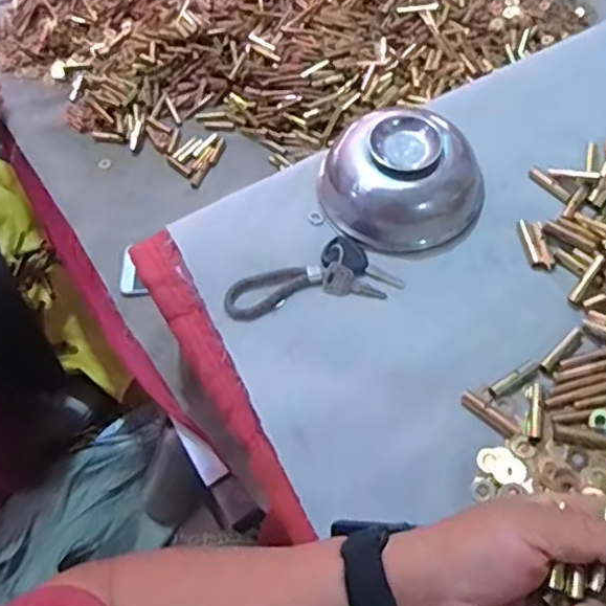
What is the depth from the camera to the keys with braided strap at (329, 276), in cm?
51.2
